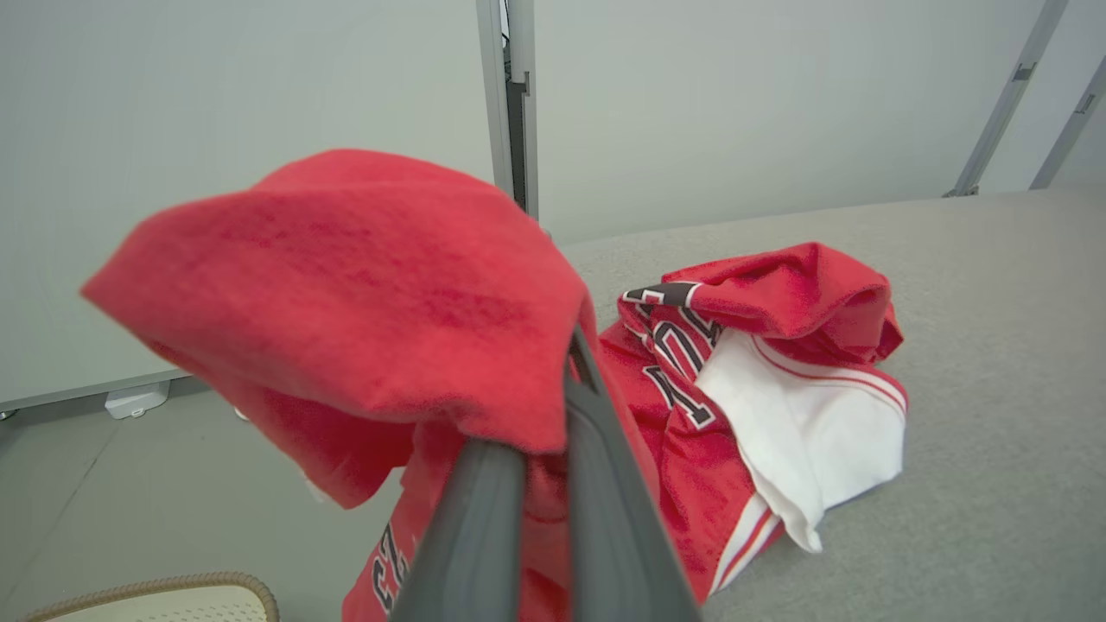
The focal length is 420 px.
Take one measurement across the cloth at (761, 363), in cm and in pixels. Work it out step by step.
Physical size: about 15.1 cm
Edges: (722, 261), (820, 517)
Size in pixels = sqrt((820 - 722)^2 + (517 - 261)^2) = 274 px
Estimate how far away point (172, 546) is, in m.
0.568
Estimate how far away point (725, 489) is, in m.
0.211
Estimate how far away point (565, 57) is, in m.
0.614
